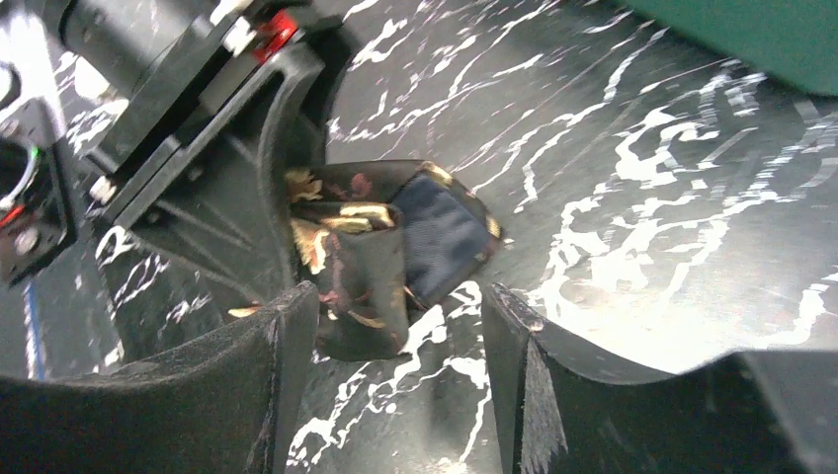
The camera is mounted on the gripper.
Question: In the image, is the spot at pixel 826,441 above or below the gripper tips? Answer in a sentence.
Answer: In the image, the spot at pixel 826,441 is below the gripper tips.

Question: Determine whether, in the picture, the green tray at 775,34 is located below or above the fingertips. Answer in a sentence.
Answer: In the picture, the green tray at 775,34 is above the fingertips.

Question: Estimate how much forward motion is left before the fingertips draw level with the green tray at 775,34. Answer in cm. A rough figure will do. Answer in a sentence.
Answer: Projected onto the approach axis, the distance from the fingertips to the green tray at 775,34 comes to 11 cm.

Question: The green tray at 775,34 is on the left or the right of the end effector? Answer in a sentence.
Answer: The side of the gripper that the green tray at 775,34 is on is the right.

